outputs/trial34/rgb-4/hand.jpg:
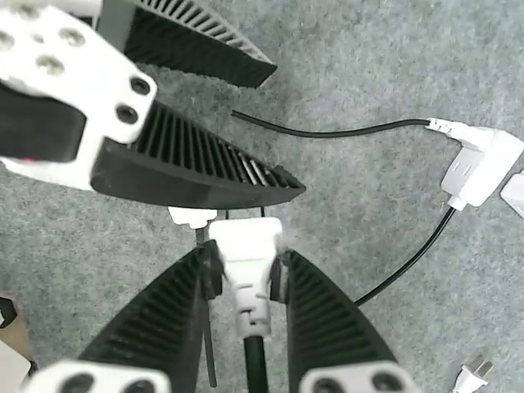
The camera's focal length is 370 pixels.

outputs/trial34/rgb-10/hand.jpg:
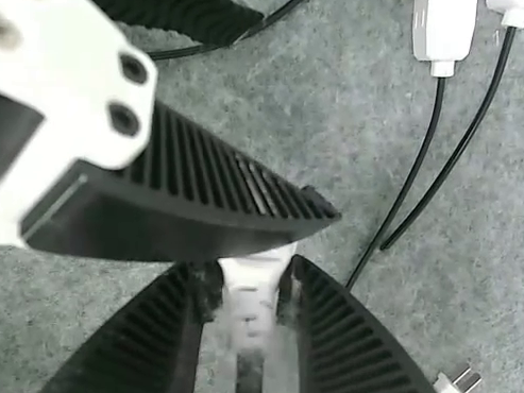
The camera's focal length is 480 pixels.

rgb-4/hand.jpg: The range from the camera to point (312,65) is 8.6 inches.
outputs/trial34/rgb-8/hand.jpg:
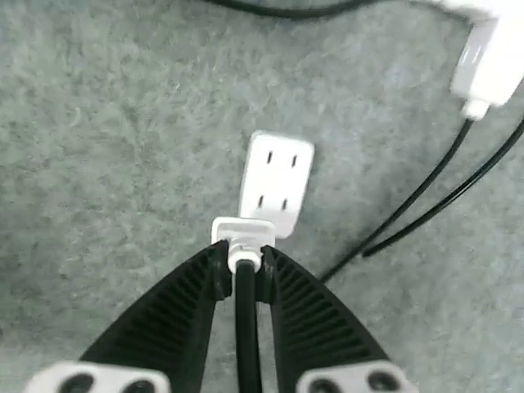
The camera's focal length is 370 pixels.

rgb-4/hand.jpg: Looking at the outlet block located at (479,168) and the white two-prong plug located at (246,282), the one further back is the outlet block.
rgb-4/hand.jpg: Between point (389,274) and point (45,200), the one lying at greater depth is point (389,274).
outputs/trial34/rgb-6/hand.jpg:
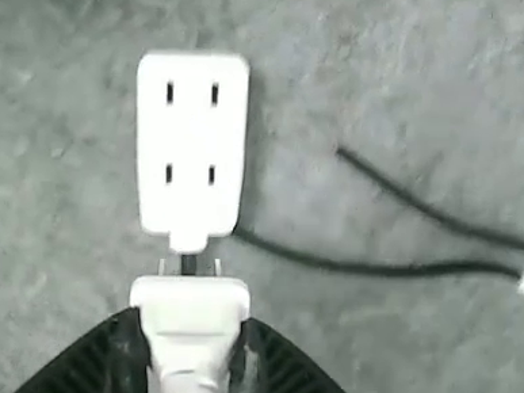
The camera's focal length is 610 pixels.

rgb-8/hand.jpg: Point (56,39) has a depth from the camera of 6.3 inches.
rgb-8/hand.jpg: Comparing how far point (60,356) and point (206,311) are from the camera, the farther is point (60,356).
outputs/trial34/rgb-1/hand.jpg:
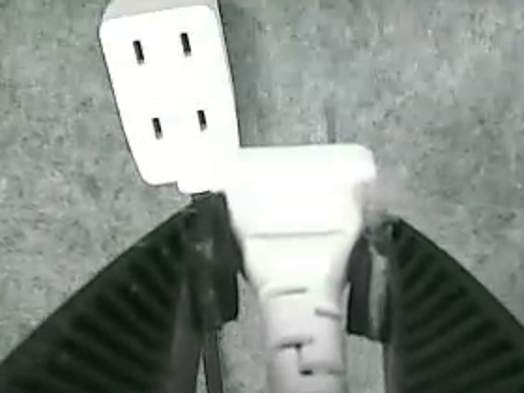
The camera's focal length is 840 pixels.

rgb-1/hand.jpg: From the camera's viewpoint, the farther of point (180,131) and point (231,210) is point (180,131).
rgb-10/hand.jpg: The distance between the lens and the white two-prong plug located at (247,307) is 4.8 inches.
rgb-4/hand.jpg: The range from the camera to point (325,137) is 9.2 inches.
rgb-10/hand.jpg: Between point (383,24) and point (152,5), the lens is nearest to point (152,5).
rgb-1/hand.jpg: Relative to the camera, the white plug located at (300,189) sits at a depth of 4.9 inches.
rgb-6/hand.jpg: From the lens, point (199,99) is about 6.3 inches away.
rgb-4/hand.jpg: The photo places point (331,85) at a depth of 8.8 inches.
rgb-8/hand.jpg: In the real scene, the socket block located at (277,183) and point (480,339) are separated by 8.4 inches, point to point.
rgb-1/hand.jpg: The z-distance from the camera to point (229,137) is 8.9 inches.
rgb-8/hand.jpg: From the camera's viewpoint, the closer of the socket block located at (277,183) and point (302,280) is point (302,280).
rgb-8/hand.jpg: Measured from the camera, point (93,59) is 6.5 inches away.
